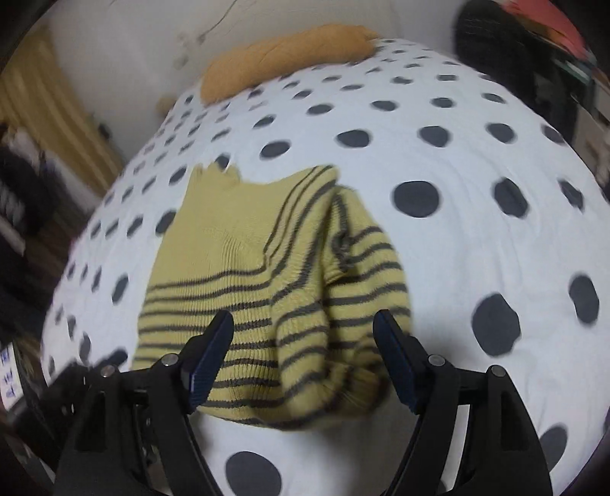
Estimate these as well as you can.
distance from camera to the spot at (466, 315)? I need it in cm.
The spot at (466, 315) sits about 16.5 cm away.
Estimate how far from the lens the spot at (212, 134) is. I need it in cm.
About 60.8 cm from the camera.
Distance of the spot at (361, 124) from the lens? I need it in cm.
Its depth is about 38.0 cm.
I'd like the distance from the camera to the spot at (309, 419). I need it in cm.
The spot at (309, 419) sits about 12.8 cm away.
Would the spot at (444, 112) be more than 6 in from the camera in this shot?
yep
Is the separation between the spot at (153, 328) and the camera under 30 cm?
yep
